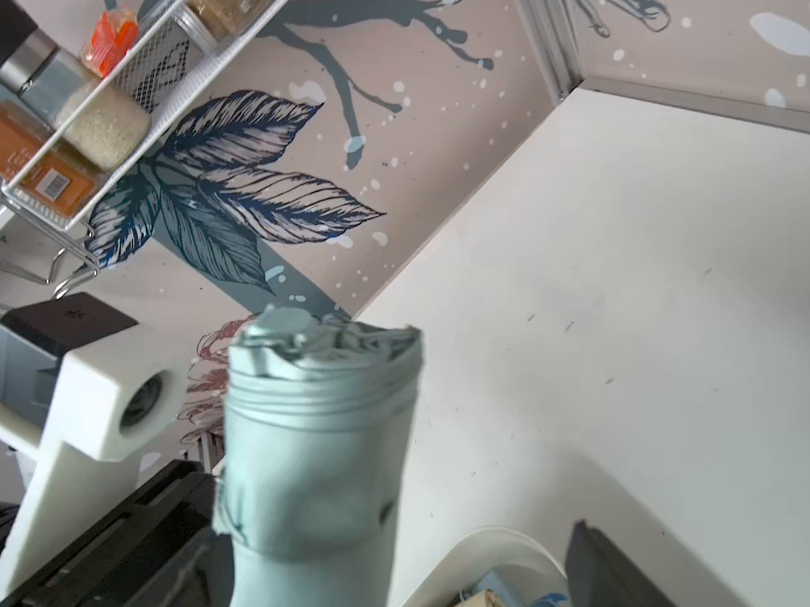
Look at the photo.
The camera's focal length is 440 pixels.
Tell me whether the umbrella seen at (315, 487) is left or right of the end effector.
Left.

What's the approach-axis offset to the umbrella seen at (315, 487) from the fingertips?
~1.3 centimetres.

